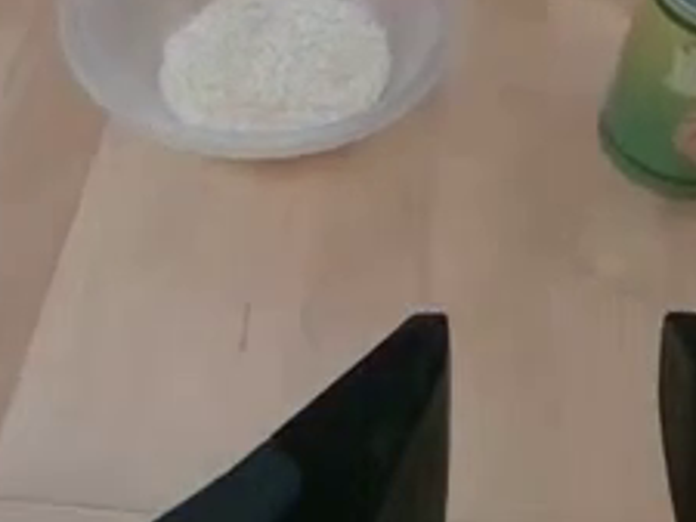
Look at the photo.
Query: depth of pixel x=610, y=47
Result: 462 millimeters.
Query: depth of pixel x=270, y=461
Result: 73 millimeters.
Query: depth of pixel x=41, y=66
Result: 452 millimeters.
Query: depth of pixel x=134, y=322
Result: 381 millimeters.
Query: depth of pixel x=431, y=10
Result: 415 millimeters.
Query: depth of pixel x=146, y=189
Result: 414 millimeters.
